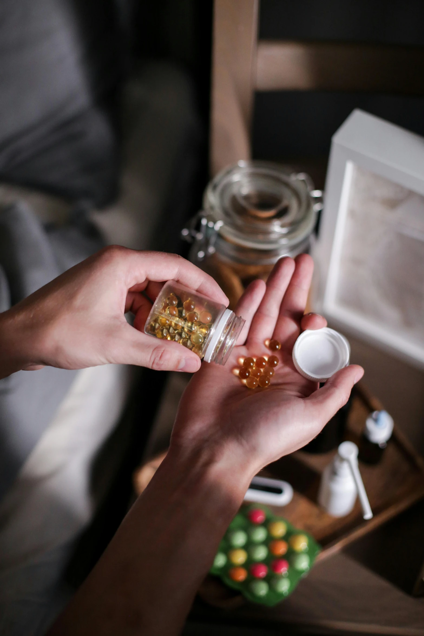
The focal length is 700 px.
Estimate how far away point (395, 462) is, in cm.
65.0
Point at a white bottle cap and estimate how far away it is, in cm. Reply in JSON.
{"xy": [320, 353], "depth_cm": 51.6}
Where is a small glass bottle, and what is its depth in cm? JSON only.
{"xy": [194, 322], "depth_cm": 47.8}
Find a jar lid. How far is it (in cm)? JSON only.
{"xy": [260, 205], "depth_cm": 63.4}
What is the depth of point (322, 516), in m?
0.629
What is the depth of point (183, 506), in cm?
45.5
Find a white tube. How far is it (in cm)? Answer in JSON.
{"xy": [353, 463], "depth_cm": 57.5}
